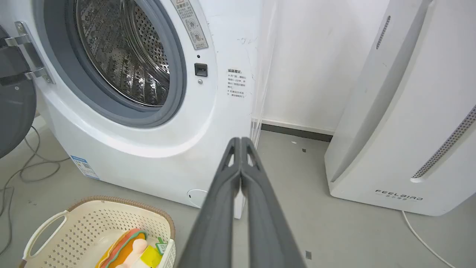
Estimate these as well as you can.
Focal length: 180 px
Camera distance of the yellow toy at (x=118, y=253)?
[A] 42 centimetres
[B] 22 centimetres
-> A
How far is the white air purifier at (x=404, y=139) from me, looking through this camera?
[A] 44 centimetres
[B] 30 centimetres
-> A
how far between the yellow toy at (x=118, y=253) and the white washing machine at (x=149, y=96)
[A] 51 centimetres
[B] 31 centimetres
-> A
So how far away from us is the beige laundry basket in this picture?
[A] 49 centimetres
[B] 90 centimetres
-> A
